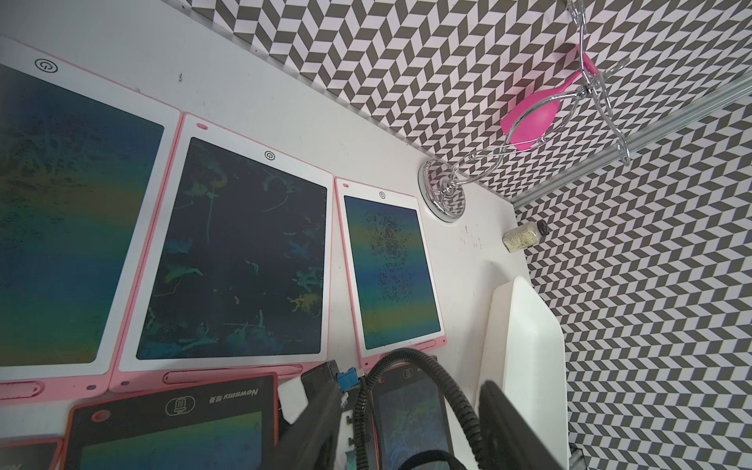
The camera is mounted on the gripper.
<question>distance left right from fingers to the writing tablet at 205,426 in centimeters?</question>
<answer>17.6 centimeters left</answer>
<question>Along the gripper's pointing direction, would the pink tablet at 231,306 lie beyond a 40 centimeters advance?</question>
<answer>no</answer>
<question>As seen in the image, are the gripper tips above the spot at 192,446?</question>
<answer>yes</answer>
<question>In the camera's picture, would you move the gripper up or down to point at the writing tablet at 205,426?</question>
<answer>down</answer>
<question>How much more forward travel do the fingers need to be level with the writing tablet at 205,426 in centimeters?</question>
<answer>around 8.6 centimeters</answer>
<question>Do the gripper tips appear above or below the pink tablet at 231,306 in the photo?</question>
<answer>below</answer>
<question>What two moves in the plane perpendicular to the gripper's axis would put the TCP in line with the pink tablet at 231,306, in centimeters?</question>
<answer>18.2 centimeters left; 9.8 centimeters down</answer>
